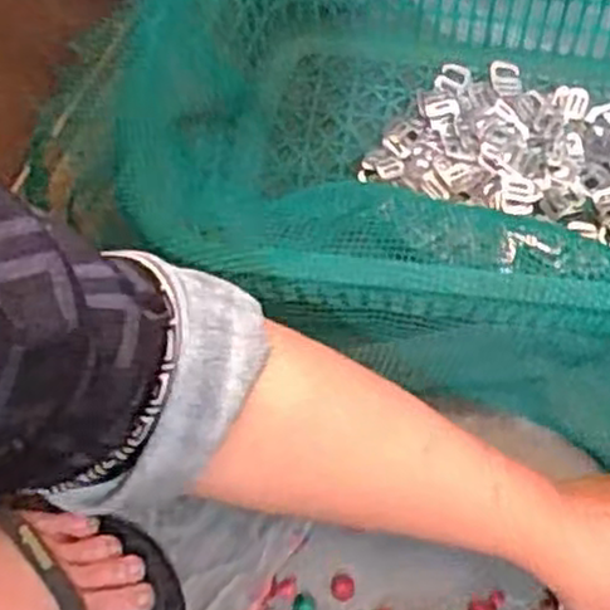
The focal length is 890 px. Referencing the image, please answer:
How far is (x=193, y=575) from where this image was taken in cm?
58.9

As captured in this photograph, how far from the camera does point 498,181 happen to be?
0.68m

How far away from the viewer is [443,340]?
0.52m

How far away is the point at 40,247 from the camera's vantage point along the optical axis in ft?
0.93

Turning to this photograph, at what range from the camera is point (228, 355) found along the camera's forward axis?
14.15 inches

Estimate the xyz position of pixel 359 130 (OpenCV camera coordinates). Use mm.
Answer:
(44, -144, 718)

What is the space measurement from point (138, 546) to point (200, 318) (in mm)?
283

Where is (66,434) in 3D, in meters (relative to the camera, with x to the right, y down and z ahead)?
(-0.074, 0.039, 0.307)

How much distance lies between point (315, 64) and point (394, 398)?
40.5 cm

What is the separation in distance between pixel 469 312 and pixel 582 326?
0.213 feet

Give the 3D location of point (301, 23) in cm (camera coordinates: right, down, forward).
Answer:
(-0.4, -24.0, 74.0)

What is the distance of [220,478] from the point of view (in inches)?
15.46

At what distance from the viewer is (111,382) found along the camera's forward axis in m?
0.31

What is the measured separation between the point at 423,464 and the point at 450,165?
33.7 centimetres

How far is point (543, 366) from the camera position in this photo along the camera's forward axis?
0.52 metres

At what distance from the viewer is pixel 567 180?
0.68 metres
